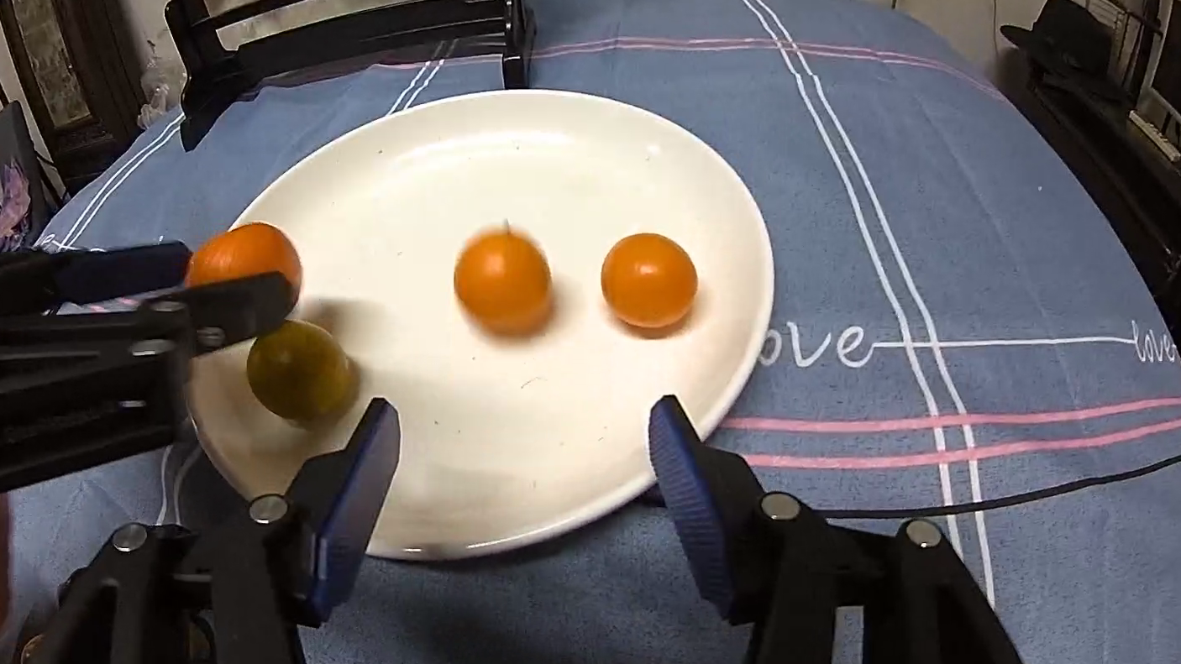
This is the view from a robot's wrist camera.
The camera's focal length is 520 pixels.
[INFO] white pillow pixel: No white pillow in this image.
[INFO] green fruit (x, y): (300, 371)
[INFO] orange fruits visible: Yes.
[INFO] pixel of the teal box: Not found.
[INFO] blue tablecloth pixel: (829, 149)
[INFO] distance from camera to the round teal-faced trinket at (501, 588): No round teal-faced trinket in this image.
